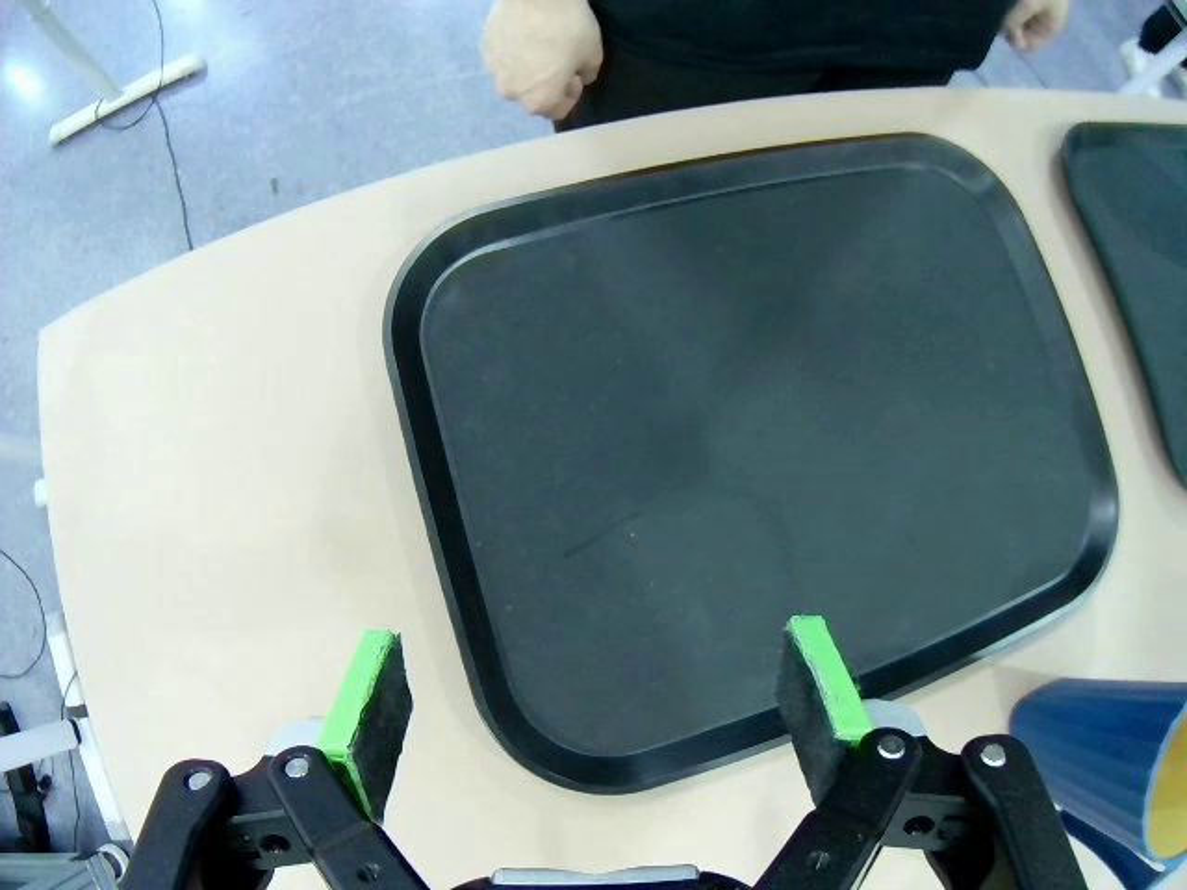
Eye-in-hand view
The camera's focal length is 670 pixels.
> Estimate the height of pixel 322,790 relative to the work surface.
approximately 19.3 cm
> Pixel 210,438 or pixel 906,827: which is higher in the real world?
pixel 906,827
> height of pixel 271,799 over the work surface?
approximately 19.1 cm
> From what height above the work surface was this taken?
approximately 28.8 cm
